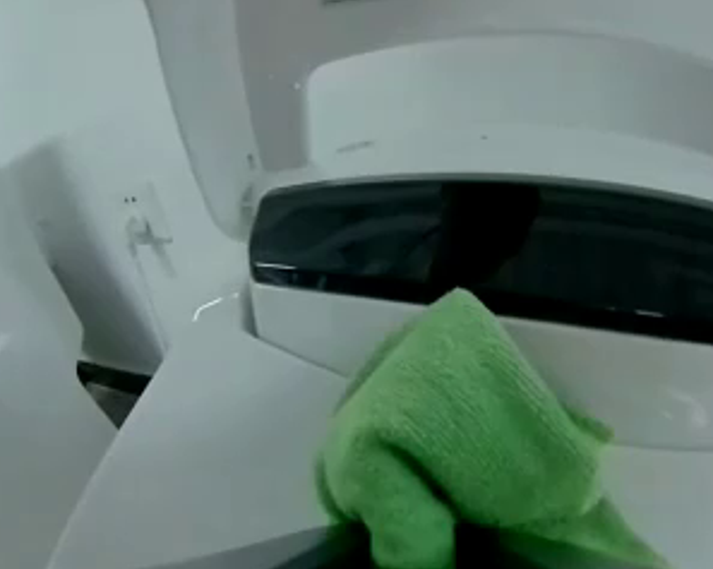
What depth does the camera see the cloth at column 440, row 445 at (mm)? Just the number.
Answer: 77
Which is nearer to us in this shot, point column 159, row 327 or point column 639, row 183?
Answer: point column 639, row 183
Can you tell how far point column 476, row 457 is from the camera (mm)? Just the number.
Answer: 75
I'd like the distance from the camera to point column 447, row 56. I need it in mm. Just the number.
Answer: 155
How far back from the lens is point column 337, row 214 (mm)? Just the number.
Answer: 132
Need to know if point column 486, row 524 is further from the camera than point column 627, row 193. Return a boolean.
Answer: false
